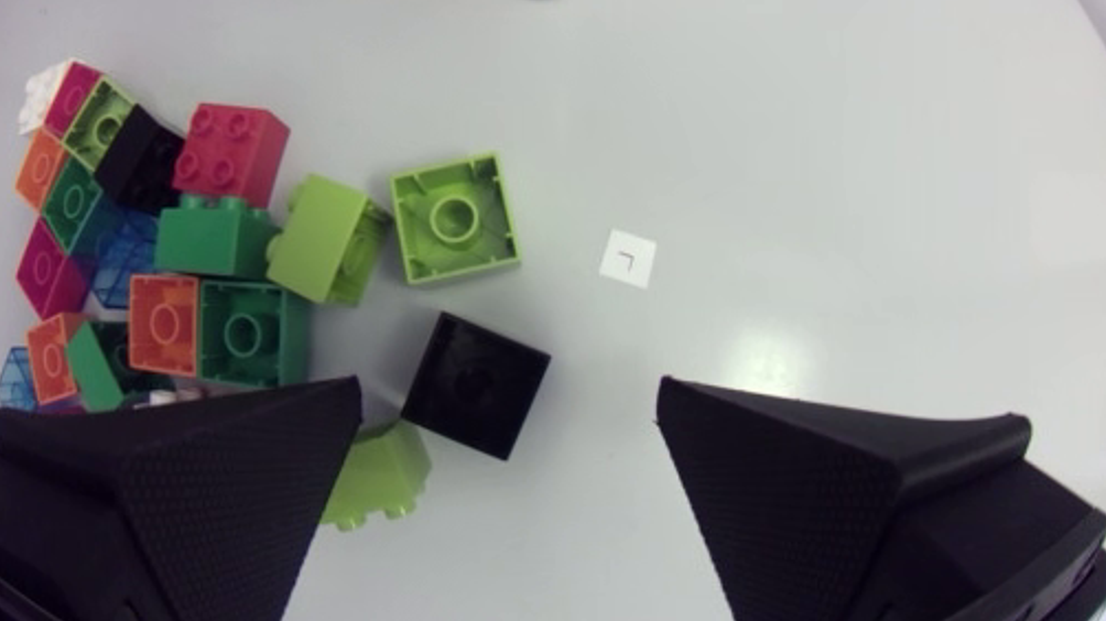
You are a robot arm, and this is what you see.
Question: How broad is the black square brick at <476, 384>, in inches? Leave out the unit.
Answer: 1.2

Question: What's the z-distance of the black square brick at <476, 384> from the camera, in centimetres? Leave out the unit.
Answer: 13.2

